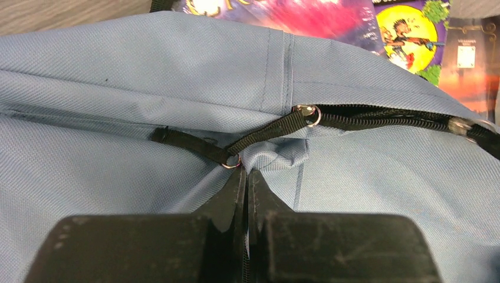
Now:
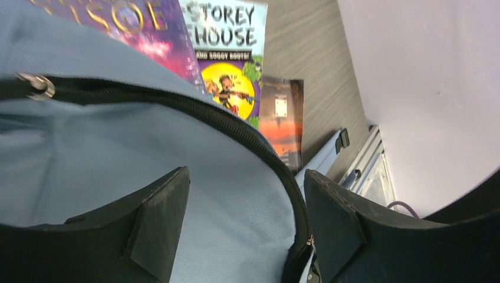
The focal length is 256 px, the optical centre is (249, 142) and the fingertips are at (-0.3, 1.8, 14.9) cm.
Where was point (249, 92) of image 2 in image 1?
[430, 36]
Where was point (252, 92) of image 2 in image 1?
[434, 35]
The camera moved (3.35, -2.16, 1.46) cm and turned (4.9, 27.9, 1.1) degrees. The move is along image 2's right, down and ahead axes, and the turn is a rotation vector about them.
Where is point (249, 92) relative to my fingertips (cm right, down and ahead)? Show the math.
In image 1: (430, 36)
Lens distortion: small, but the point shifts too little to triangulate reliably
Estimated depth: about 25.8 cm
Right of the camera = (x - centre x) * depth / focal length = (249 - 249) * 25.8 / 256 = 0.0 cm
Down from the camera = (y - centre y) * depth / focal length = (92 - 142) * 25.8 / 256 = -5.0 cm
Offset = (right, down, depth) - fingertips = (0.0, -5.0, 25.8) - (-0.3, 1.8, 14.9) = (0.3, -6.8, 10.9) cm
Between the fingers? no
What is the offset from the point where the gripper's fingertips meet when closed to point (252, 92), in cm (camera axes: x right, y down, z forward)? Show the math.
In image 1: (434, 35)
Lens distortion: small, but the point shifts too little to triangulate reliably
Estimated depth: about 25.9 cm
Right of the camera = (x - centre x) * depth / focal length = (252 - 249) * 25.9 / 256 = 0.3 cm
Down from the camera = (y - centre y) * depth / focal length = (92 - 142) * 25.9 / 256 = -5.1 cm
Offset = (right, down, depth) - fingertips = (0.3, -5.1, 25.9) - (-0.3, 1.8, 14.9) = (0.6, -6.9, 11.0) cm
Between the fingers? no
